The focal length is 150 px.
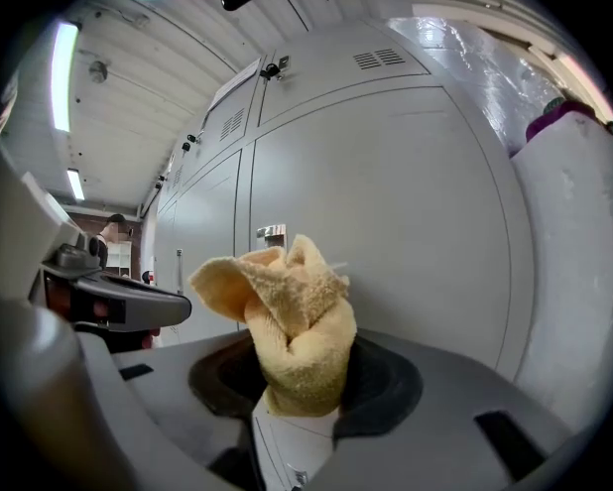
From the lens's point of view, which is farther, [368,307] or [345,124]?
[345,124]

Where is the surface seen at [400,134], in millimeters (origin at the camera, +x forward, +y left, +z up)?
(109, -87, 105)

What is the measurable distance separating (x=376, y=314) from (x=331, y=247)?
0.07 m

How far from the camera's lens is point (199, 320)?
0.23m

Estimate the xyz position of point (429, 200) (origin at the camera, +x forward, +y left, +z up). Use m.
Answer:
(0.097, -0.098, 0.036)

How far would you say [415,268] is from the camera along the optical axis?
0.325ft

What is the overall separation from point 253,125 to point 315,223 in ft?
0.71

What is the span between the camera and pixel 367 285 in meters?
0.11

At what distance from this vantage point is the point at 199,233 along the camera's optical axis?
0.24m

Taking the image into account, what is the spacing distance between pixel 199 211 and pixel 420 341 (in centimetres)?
36.5

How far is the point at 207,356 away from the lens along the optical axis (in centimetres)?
4.7

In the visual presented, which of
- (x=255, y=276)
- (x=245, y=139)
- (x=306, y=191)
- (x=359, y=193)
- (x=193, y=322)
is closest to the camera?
(x=255, y=276)

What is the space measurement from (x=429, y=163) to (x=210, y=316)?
0.34 meters

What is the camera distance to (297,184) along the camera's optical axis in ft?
0.51

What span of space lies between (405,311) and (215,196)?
297 mm

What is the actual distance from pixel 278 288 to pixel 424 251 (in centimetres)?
10.8

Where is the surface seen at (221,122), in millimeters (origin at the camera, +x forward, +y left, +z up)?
(273, 202, 293)

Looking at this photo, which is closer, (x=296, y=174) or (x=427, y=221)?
(x=427, y=221)

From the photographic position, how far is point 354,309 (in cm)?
11.7

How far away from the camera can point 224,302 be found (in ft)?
0.26

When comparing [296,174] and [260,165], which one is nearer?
[296,174]

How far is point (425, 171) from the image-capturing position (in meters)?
0.10

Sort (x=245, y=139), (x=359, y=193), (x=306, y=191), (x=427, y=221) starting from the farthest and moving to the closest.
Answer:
(x=245, y=139) > (x=306, y=191) > (x=359, y=193) > (x=427, y=221)
